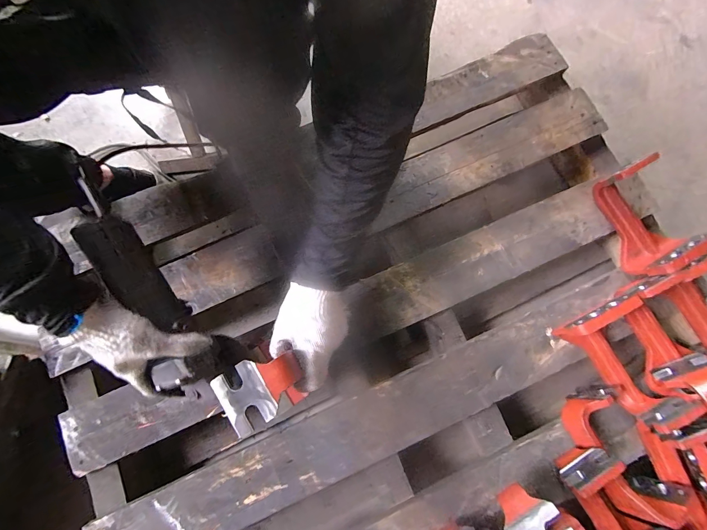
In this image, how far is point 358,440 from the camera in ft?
1.59

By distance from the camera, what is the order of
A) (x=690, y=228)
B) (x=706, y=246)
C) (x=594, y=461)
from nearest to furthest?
(x=594, y=461), (x=706, y=246), (x=690, y=228)

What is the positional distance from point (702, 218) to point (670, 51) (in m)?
0.41

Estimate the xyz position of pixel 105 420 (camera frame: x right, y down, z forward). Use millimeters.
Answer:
(-384, 241, 498)

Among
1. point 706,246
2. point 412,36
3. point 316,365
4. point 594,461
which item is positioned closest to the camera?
point 412,36

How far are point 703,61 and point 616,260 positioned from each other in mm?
559

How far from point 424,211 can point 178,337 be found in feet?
1.36

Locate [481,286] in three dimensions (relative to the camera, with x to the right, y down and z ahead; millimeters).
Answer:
(211, 36, 530)

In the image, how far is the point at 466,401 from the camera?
0.50 meters

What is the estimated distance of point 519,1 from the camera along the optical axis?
2.629 feet

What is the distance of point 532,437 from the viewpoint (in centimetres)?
48.8

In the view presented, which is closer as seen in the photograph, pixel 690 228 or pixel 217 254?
pixel 217 254

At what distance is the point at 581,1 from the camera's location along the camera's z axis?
0.81 m

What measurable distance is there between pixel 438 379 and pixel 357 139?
1.297ft

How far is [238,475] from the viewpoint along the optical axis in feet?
1.59

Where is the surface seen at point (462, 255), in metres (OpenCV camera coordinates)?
(0.185, -0.016, 0.544)

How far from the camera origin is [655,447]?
48.4cm

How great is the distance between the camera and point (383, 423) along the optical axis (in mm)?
491

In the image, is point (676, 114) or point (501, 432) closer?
point (501, 432)

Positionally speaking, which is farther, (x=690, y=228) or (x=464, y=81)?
(x=690, y=228)

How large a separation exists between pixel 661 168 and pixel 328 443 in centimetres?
90.4

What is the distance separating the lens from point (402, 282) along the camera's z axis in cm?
53.7

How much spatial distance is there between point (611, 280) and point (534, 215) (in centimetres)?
16.6
